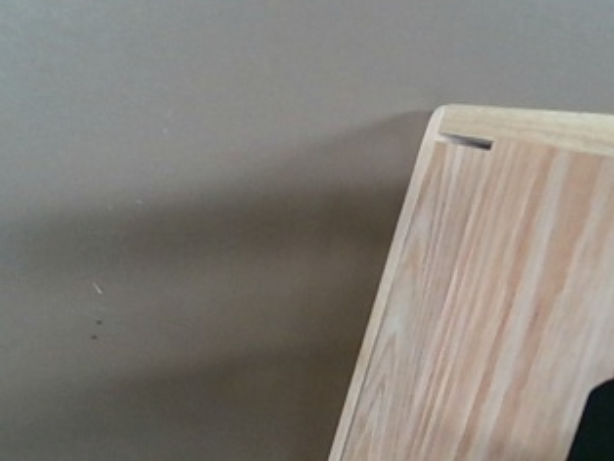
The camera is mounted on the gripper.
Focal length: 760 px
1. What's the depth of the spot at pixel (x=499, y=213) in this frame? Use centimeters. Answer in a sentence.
Relative to the camera, the spot at pixel (x=499, y=213) sits at a depth of 29.8 centimeters.
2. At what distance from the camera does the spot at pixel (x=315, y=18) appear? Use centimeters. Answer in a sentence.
The spot at pixel (x=315, y=18) appears at a camera distance of 35.8 centimeters.
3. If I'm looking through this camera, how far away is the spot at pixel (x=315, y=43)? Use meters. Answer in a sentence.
The camera is separated from the spot at pixel (x=315, y=43) by 0.360 meters.
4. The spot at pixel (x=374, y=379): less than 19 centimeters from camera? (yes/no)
No
